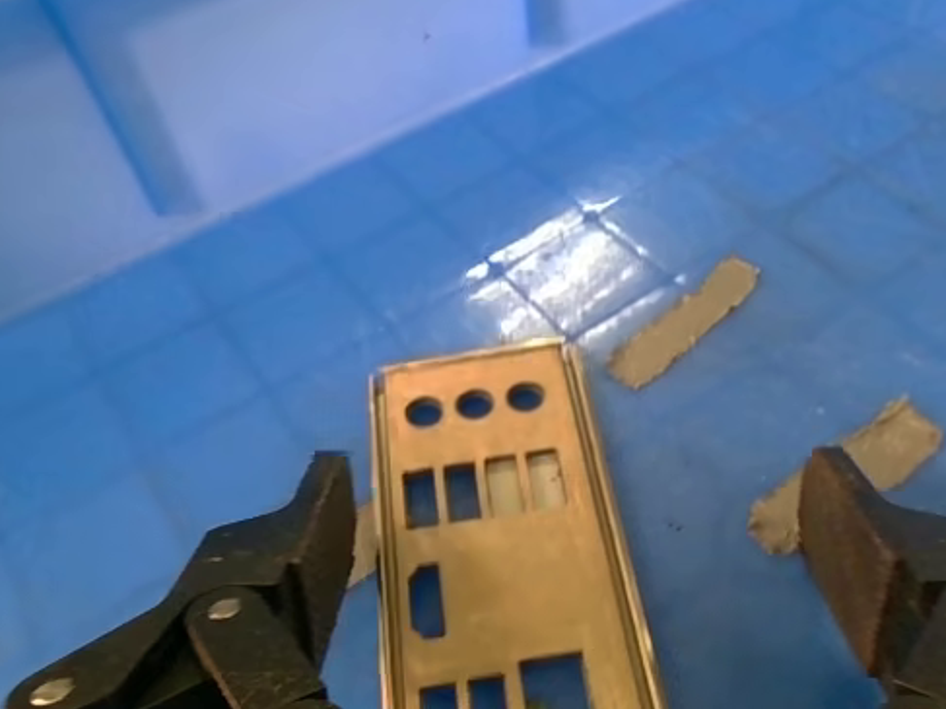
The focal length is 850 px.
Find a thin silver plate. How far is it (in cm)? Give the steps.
Pixel: (509, 610)
Endpoints: (379, 625), (634, 580)
Size in the image = sqrt((634 - 379)^2 + (625 - 580)^2) = 259 px
Physical size: about 4.7 cm
Distance from the camera = focal length * physical size / size in the image = 850 * 4.7 / 259 = 15.4 cm
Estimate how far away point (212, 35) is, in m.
0.199
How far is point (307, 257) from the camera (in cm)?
21.9
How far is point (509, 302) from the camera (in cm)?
20.4
